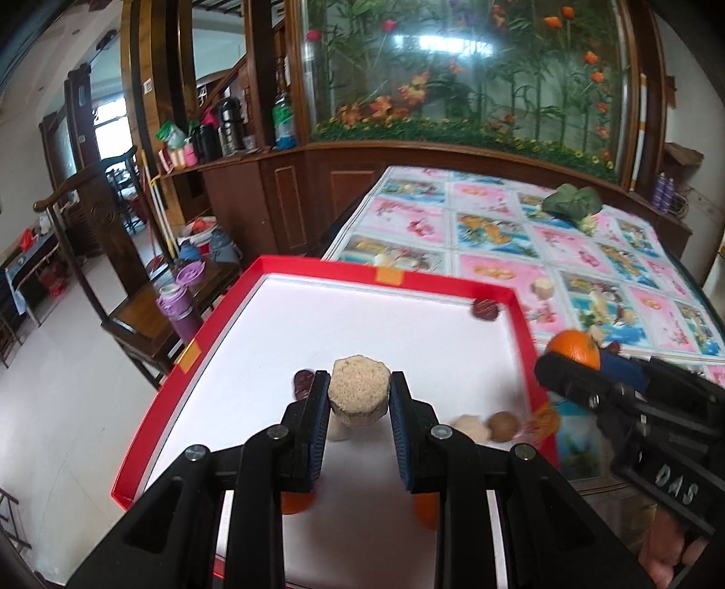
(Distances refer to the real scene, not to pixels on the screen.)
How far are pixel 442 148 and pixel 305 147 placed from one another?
0.678 m

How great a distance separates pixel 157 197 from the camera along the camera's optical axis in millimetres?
1439

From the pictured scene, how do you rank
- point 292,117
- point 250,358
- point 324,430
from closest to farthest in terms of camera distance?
point 324,430 < point 250,358 < point 292,117

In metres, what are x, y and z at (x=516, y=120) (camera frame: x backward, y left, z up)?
(-0.982, -0.769, 0.910)

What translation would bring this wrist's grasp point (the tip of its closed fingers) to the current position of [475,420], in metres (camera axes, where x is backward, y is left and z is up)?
(-0.022, -0.072, -0.036)

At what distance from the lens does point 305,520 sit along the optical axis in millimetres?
121

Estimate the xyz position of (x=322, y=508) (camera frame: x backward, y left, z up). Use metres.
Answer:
(-0.128, 0.021, -0.115)

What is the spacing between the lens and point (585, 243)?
1.225ft

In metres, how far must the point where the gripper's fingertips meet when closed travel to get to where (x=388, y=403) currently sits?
0.026

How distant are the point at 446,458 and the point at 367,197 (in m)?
0.469

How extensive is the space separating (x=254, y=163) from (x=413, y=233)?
3.889 feet

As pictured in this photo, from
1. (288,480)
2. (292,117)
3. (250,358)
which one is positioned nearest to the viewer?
(288,480)

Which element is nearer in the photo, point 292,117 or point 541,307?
point 541,307

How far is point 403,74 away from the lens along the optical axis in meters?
0.965

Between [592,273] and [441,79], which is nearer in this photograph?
[592,273]

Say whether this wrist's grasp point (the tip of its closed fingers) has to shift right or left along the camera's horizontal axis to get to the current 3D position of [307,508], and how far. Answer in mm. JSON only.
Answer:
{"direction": "left", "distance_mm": 30}

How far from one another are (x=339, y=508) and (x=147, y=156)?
2164mm

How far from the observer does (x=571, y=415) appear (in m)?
0.165

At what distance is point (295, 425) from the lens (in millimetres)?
83

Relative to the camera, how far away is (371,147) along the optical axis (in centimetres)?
118.7

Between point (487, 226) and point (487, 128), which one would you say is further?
point (487, 128)

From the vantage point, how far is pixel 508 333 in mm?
231

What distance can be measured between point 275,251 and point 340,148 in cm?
68.9

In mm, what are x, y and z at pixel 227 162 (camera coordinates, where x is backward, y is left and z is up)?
(-1209, 696, 757)

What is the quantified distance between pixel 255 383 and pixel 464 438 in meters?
0.162

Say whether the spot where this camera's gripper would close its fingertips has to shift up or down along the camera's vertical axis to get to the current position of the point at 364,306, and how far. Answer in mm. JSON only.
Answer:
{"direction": "up", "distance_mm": 35}

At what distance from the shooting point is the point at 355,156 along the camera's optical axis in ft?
4.052
